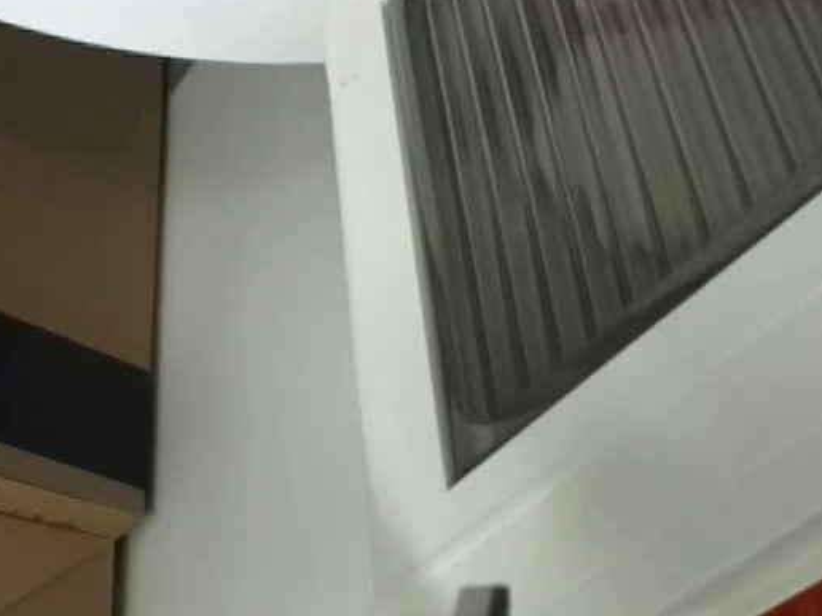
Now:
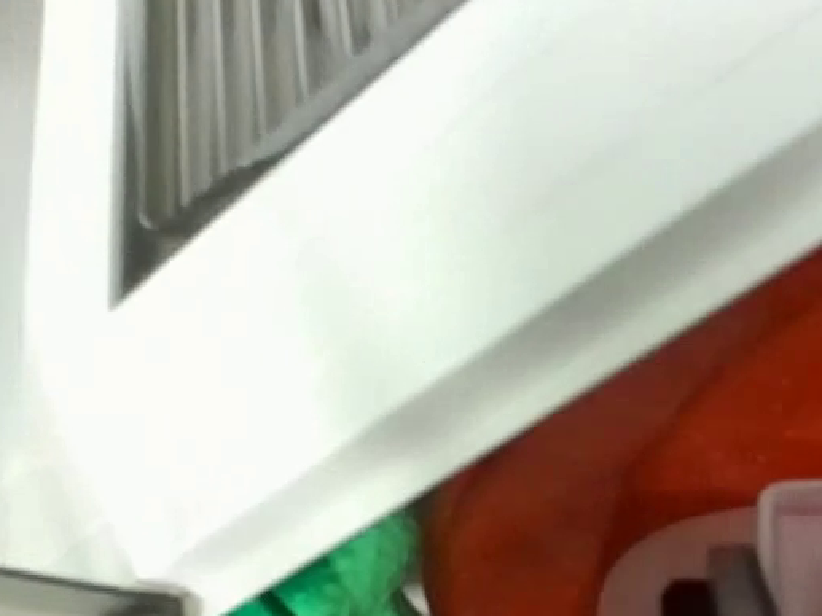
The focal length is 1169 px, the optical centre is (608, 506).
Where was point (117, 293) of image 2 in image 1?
[450, 477]
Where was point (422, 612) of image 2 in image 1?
out of view
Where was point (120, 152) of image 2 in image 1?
[435, 352]
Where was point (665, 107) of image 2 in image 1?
out of view
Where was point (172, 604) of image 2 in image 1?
out of view
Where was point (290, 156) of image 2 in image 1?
[595, 369]
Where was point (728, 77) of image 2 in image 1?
out of view
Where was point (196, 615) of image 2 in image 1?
out of view
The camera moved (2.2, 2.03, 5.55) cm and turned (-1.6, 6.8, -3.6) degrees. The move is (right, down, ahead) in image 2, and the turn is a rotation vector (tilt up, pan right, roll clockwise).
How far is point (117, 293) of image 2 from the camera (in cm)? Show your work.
Match in image 1: (450, 477)
Lens distortion: small
Without the rotation = (450, 477) rotated by (1.6, -6.8, 3.6) degrees = (309, 429)
Shift in x = 309 − 117 = 192 px
Pixels from centre = 309 − 608 = -299 px
Depth = (focal length × move right − pixels from centre × move ahead) ÷ shift = (1169 × 2.2 − (-299) × 5.55) ÷ 192 = (2571.8 − (-1659.45)) ÷ 192 = 4231.25 ÷ 192 = 22.0 cm
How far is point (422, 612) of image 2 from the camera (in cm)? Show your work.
Match in image 1: out of view, so can't triangulate
Depth ≈ 23.0 cm
